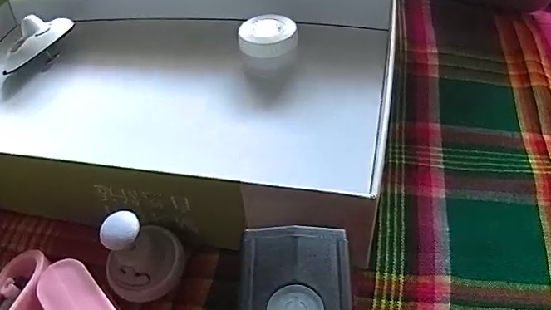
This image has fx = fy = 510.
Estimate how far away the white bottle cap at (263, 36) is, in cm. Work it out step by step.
Real size ≈ 2.6 cm
Edge pixels: (238, 36), (297, 36)
Apparent size = 297 - 238 = 59 px
Depth = focal length × real size / apparent size = 510 × 2.6 / 59 = 22.5 cm
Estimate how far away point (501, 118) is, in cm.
21.0
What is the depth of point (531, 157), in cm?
19.2
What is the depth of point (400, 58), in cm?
23.9
